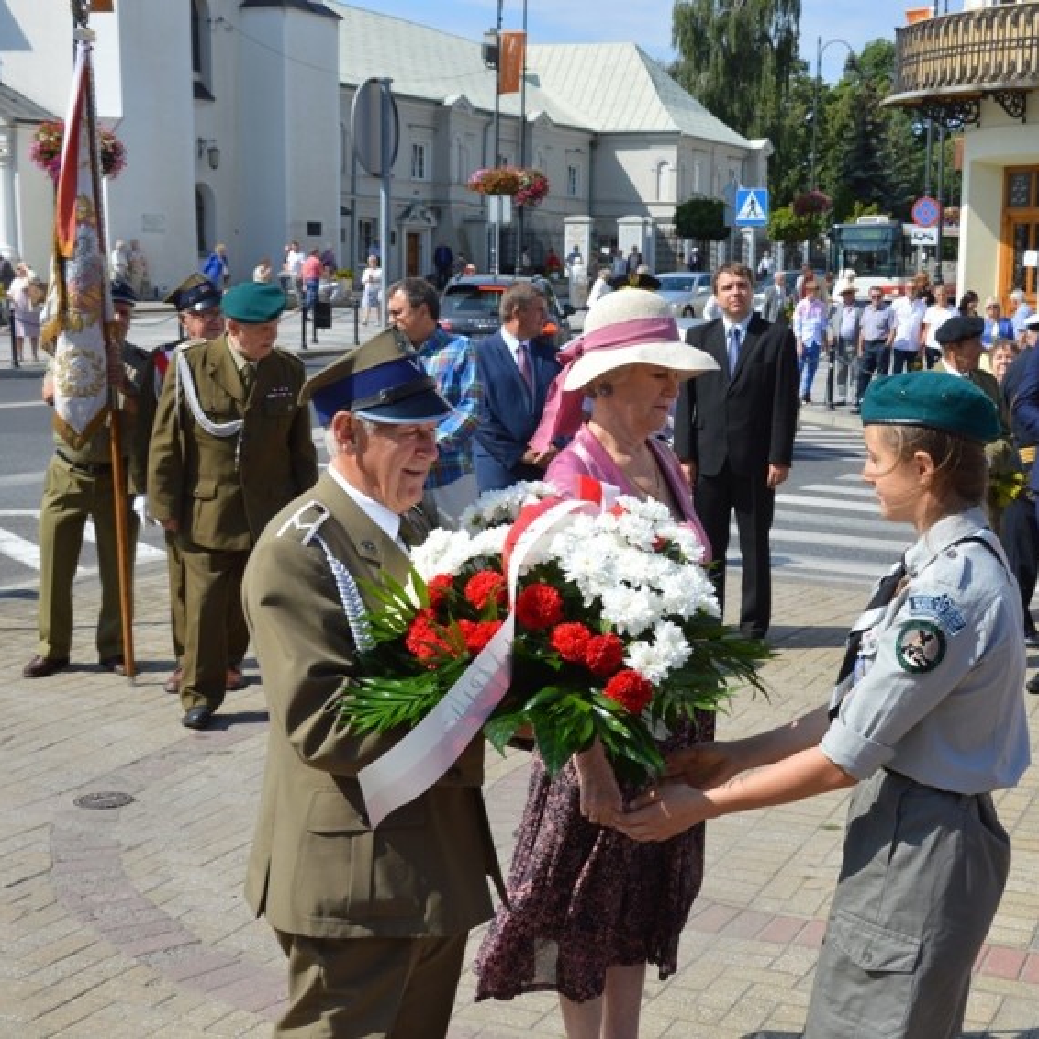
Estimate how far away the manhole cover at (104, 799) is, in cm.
643.8
